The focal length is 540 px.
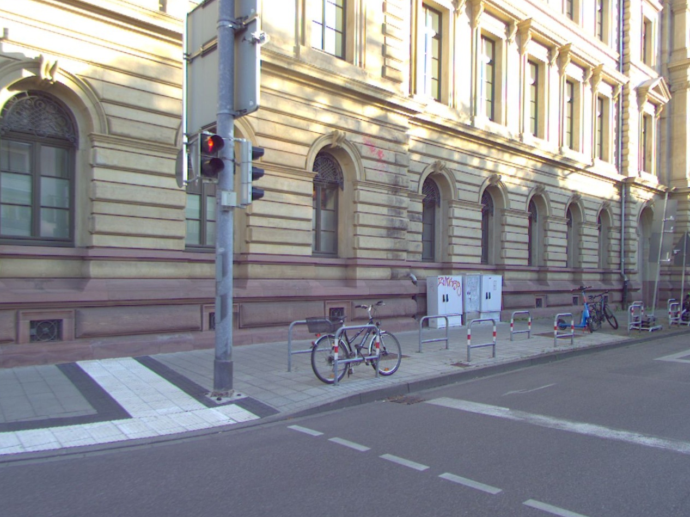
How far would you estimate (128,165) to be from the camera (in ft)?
29.8

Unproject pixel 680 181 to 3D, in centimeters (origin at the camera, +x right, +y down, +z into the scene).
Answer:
(1664, -367, 2829)

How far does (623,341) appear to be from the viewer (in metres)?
13.4

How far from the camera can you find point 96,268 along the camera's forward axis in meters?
8.61

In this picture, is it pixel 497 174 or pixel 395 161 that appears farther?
pixel 497 174

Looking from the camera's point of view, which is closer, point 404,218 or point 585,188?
point 404,218

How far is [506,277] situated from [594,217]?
23.6 ft

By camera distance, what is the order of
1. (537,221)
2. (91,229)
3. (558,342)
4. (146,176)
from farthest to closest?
(537,221)
(558,342)
(146,176)
(91,229)

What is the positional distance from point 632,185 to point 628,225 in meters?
1.71

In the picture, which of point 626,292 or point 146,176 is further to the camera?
point 626,292

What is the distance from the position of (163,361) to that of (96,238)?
2.26 metres

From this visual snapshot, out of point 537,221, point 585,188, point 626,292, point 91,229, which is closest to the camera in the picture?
point 91,229

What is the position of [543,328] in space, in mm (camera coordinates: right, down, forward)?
(5302, 1827, 14928)

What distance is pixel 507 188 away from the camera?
60.6 feet

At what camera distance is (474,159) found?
56.1 feet

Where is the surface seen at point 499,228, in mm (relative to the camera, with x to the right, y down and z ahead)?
(5158, -946, 18674)

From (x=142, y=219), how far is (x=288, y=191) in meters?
3.38

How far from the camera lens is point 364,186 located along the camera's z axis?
13.2 metres

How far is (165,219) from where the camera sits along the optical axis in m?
9.55

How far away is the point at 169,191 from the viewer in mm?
9588

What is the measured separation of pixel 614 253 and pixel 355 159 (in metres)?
16.6

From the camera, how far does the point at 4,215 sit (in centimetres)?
832

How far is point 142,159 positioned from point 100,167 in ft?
2.45
